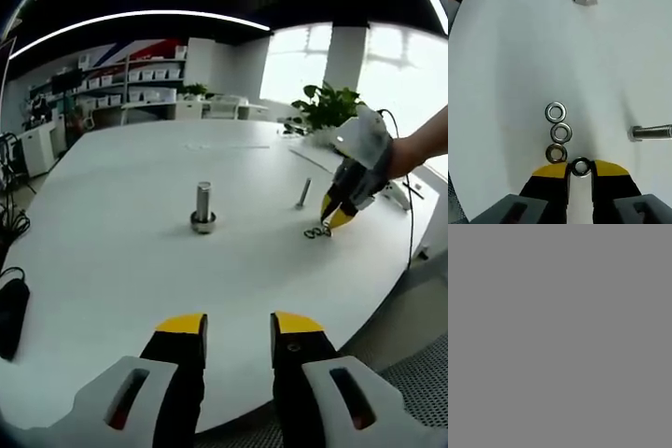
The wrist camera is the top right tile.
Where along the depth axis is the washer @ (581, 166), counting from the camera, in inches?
5.0 inches
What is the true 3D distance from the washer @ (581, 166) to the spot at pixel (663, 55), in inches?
6.5 inches
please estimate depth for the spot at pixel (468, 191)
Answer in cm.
13.0 centimetres
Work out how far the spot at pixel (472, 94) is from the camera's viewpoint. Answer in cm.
14.8 centimetres
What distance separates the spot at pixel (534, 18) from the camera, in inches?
6.3 inches
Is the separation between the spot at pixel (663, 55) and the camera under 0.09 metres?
no
